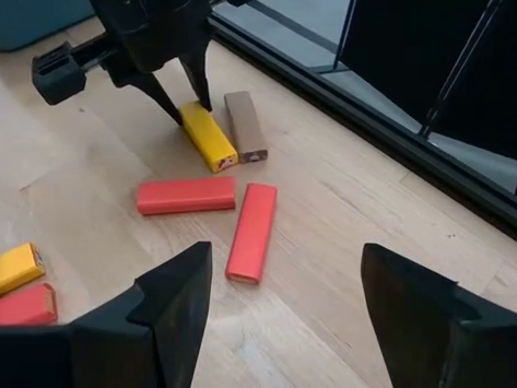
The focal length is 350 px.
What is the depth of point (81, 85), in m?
0.250
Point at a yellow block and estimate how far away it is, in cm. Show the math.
Pixel: (215, 148)
Opposite edges: (194, 144), (220, 127)
Size in pixels = √((220 - 194)² + (144 - 127)²) = 31 px
Actual size ≈ 2.7 cm
Distance from the camera = focal length · actual size / size in pixels = 350 · 2.7 / 31 = 30.5 cm
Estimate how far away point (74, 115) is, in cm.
34.5
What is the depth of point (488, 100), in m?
1.207
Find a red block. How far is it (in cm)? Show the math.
Pixel: (251, 238)
Opposite edges: (236, 229), (268, 236)
Size in pixels = √((268 - 236)² + (236 - 229)²) = 33 px
Actual size ≈ 2.4 cm
Distance from the camera = focal length · actual size / size in pixels = 350 · 2.4 / 33 = 25.5 cm
